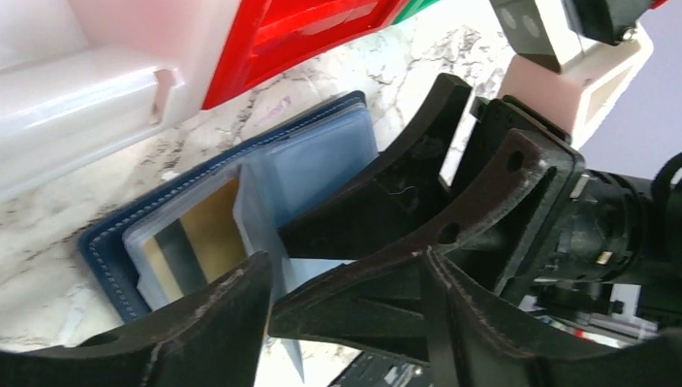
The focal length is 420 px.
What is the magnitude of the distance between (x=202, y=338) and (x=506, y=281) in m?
0.111

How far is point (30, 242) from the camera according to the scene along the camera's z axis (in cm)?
13.9

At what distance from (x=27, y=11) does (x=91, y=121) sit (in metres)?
0.046

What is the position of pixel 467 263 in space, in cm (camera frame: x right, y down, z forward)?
(4.8, 2.6, 15.5)

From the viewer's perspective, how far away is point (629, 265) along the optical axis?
18.3 cm

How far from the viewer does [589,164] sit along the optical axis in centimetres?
67.4

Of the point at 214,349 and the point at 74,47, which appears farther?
the point at 74,47

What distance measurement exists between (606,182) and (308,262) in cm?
15.1

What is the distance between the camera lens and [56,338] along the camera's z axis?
0.149 m

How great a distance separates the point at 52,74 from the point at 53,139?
0.82 inches

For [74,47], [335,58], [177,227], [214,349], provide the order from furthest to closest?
[335,58] → [177,227] → [74,47] → [214,349]

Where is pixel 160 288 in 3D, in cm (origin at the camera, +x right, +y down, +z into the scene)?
(-7.0, 3.7, 16.6)

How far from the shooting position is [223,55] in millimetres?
121

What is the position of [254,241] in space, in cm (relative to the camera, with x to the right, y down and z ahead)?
(-3.8, 2.2, 18.9)

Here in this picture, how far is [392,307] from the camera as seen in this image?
0.538 ft

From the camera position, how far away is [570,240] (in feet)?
0.558

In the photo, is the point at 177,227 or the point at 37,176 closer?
the point at 37,176

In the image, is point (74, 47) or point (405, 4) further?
point (405, 4)

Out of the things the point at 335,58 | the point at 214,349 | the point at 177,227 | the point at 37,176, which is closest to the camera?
the point at 214,349

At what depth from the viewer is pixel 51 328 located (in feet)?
0.485

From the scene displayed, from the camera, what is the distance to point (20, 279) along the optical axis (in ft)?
0.456

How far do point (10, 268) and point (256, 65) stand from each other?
101mm

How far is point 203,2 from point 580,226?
0.531 feet
